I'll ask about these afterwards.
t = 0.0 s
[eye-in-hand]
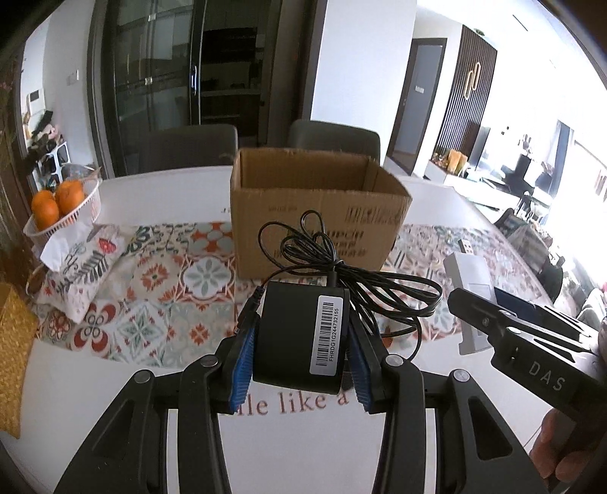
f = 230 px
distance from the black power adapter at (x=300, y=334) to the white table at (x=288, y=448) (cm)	19.1
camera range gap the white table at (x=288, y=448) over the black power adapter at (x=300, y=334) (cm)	8.8
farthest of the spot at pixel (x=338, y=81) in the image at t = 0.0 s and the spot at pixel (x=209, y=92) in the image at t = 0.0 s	spot at pixel (x=209, y=92) in the image at t = 0.0 s
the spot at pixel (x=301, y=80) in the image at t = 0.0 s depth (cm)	116.9
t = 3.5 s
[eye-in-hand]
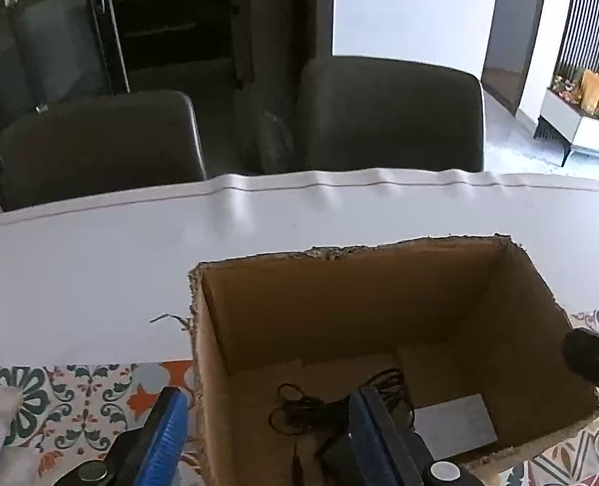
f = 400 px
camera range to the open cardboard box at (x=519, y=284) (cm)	26.9
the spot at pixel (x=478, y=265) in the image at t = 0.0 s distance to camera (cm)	14.7
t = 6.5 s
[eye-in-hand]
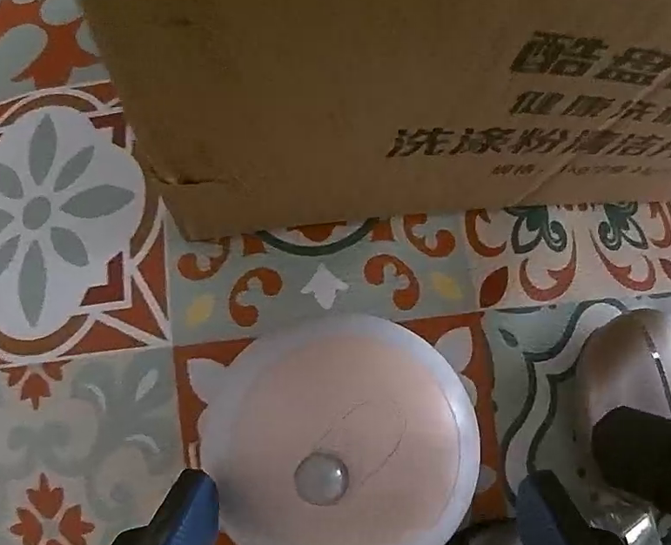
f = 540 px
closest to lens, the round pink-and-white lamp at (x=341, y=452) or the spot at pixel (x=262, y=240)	round pink-and-white lamp at (x=341, y=452)
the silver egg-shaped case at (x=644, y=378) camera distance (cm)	13.4
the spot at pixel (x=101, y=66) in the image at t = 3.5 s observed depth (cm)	124.4
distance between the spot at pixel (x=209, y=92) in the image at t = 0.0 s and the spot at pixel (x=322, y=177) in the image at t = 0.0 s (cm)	317.9
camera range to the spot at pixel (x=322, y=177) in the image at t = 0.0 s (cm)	38.7
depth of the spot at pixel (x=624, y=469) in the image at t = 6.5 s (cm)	9.9
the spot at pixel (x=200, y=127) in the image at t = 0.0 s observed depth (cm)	62.8
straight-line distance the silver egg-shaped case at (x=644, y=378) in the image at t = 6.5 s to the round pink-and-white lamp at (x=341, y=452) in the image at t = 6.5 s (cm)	9.1
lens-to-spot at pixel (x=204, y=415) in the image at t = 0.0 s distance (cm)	5.2
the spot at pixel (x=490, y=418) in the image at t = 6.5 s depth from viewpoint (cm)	15.4
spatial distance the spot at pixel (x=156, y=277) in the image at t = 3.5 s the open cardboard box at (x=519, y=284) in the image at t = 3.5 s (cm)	37.6
